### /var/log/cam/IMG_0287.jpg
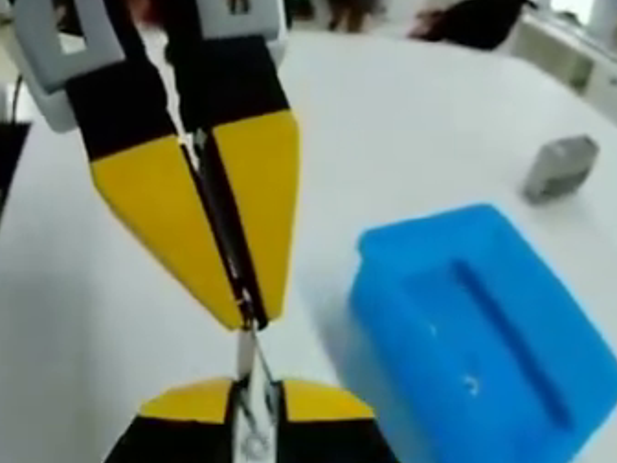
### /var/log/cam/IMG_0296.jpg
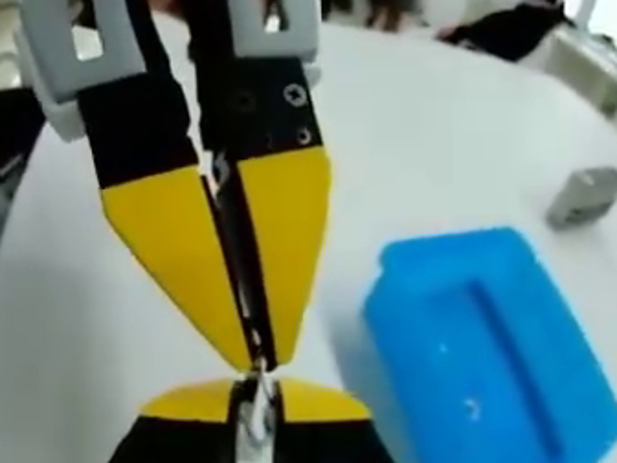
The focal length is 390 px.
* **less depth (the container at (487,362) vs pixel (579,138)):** container at (487,362)
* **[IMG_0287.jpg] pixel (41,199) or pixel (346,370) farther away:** pixel (41,199)
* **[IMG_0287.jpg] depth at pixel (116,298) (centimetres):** 21
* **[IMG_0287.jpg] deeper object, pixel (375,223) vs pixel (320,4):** pixel (320,4)
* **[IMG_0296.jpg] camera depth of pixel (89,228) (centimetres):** 23
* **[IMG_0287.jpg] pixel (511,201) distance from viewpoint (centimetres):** 37
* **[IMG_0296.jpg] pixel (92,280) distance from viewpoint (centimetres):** 21
